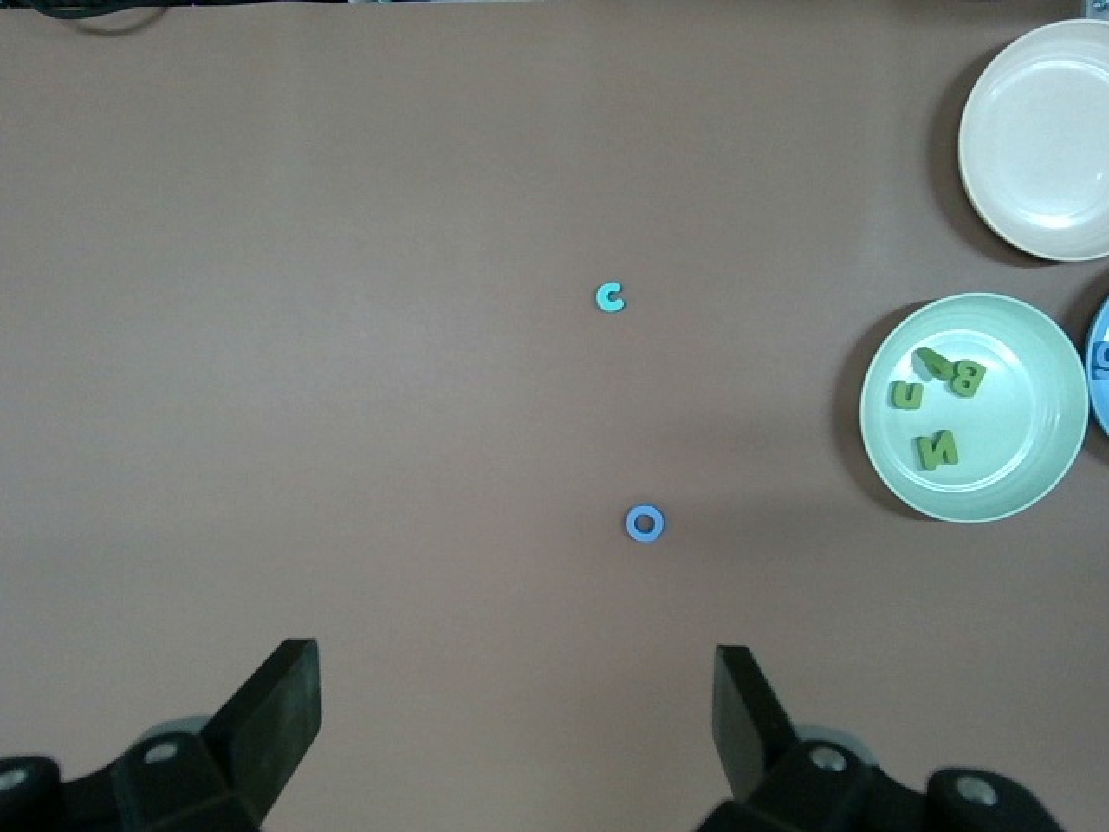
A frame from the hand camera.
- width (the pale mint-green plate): 7.7 in
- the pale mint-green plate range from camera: 23.4 in
